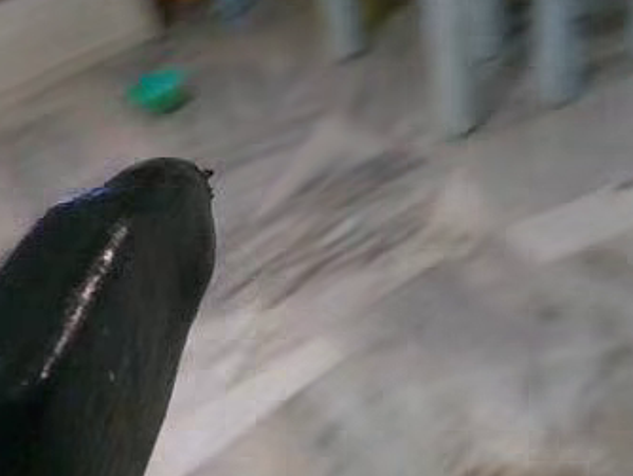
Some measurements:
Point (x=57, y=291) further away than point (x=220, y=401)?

no

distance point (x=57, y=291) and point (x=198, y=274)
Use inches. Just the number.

1.8

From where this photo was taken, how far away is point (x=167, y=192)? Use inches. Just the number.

3.7

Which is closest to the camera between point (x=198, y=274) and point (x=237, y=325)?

point (x=198, y=274)

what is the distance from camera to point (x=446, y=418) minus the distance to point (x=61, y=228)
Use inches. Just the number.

35.9

